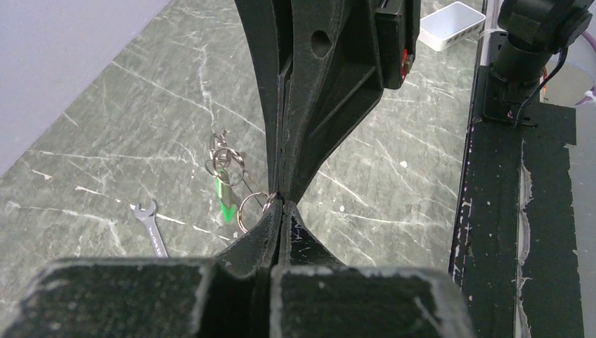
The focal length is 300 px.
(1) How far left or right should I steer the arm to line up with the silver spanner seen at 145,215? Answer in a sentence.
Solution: Compared with the fingertips, the silver spanner seen at 145,215 sits off to the side by 20.8 cm to the left.
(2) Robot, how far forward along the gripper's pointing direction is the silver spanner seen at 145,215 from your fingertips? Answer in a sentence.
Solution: The approach-axis offset between the TCP and the silver spanner seen at 145,215 is 13.7 cm.
